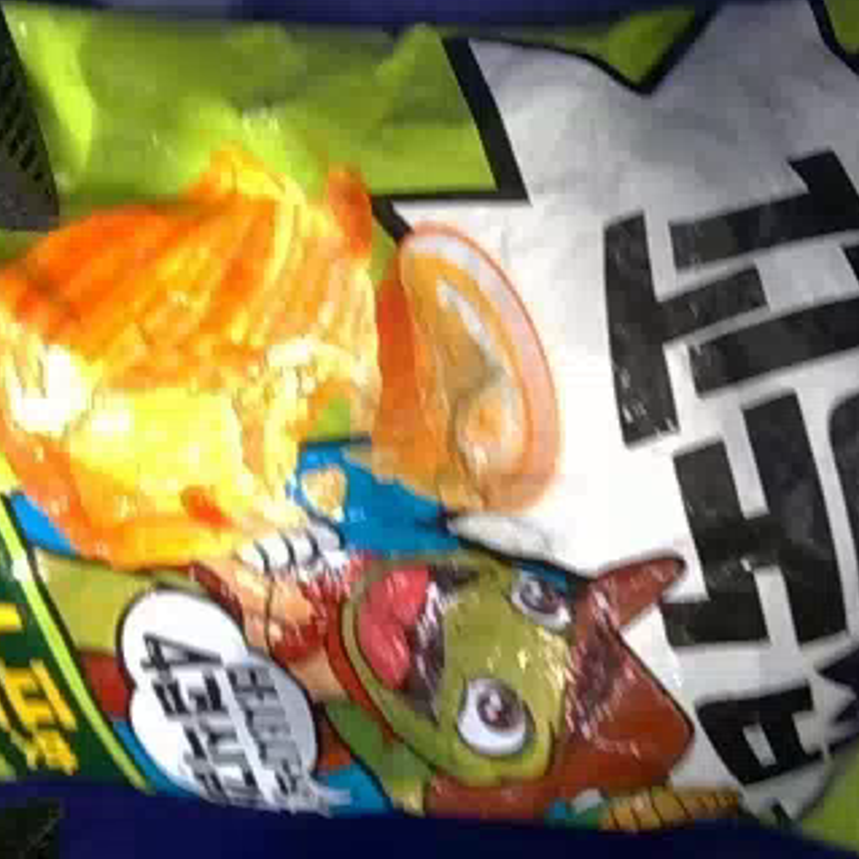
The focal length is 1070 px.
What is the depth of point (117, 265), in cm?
17.4
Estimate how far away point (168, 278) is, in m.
0.173
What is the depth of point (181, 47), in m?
0.178
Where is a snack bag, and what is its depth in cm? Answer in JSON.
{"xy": [615, 424], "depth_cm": 16.6}
